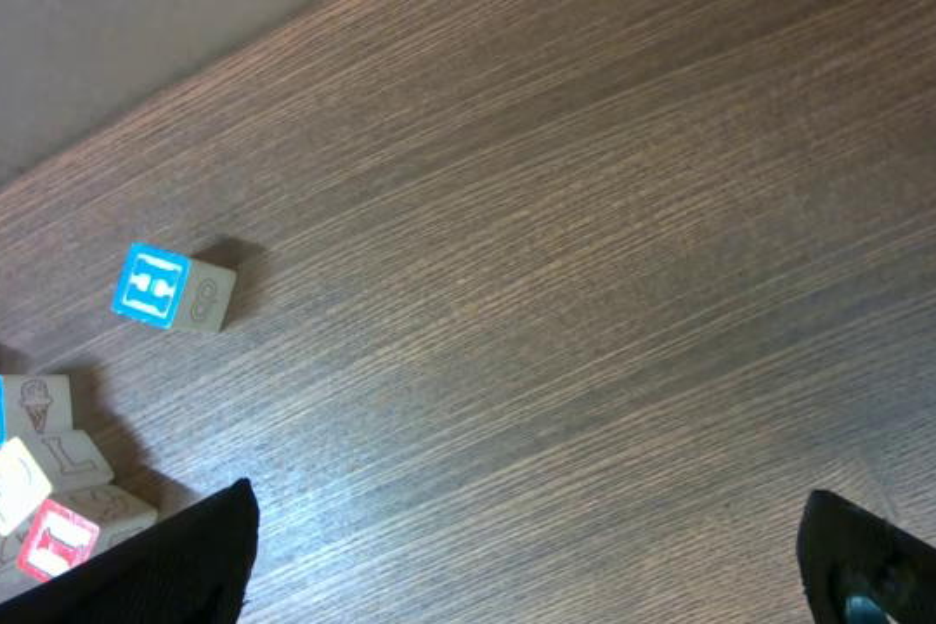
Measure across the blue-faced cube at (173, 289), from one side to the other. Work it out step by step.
Physical size ≈ 3.0 cm
Opposite edges: (162, 326), (184, 257)
Size in pixels = √((184 - 162)² + (326 - 257)²) = 72 px
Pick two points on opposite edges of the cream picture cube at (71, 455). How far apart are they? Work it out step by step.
Physical size ≈ 2.5 cm
Opposite edges: (43, 473), (93, 442)
Size in pixels = √((93 - 43)² + (473 - 442)²) = 59 px
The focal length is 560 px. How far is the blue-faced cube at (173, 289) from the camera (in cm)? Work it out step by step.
Distance from the camera = focal length · physical size / size in pixels = 560 · 3.0 / 72 = 23.3 cm
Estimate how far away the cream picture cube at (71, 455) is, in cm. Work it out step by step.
Distance from the camera = focal length · physical size / size in pixels = 560 · 2.5 / 59 = 23.7 cm
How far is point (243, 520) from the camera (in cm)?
9.1
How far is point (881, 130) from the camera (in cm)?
22.3
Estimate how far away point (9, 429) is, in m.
0.233
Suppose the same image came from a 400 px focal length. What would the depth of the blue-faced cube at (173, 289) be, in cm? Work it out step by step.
Distance from the camera = focal length · physical size / size in pixels = 400 · 3.0 / 72 = 16.7 cm
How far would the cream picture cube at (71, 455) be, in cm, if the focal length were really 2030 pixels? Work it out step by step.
Distance from the camera = focal length · physical size / size in pixels = 2030 · 2.5 / 59 = 86.0 cm
